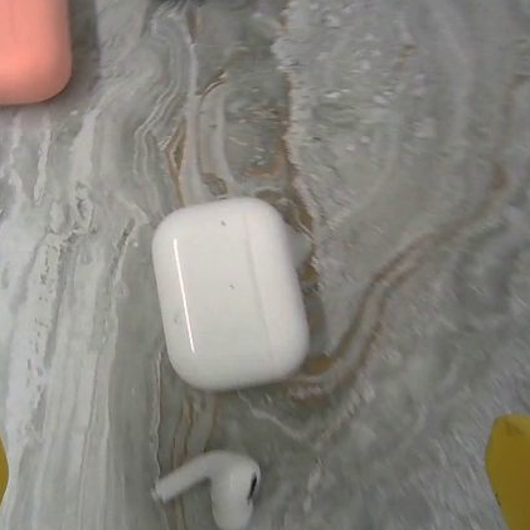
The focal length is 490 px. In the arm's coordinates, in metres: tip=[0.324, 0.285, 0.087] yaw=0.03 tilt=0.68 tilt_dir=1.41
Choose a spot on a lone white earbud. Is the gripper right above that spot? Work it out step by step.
Lone white earbud: pixel (215, 485)
Going straight down, the gripper lands at: (212, 413)
Gap right in the image ≈ 0.000 m
Gap up in the image ≈ -0.021 m
Image right, in the arm's axes = (cos(yaw), sin(yaw)) = (cos(0.03), sin(0.03)) = (1.000, 0.030)
Image up, in the arm's axes = (-sin(yaw), cos(yaw)) = (-0.030, 1.000)
Move = gap right × image right + gap up × image up = 0.000 × (1.000, 0.030) + (-0.021) × (-0.030, 1.000) = (0.001, -0.021) m
Goal = tip + move = (0.324, 0.285) + (0.001, -0.021) = (0.325, 0.264) m
Length of the move = √(0.001² + (-0.021)²) = 0.021 m
Lined up (within 0.02 m)? 0.021 ≥ 0.02, so no
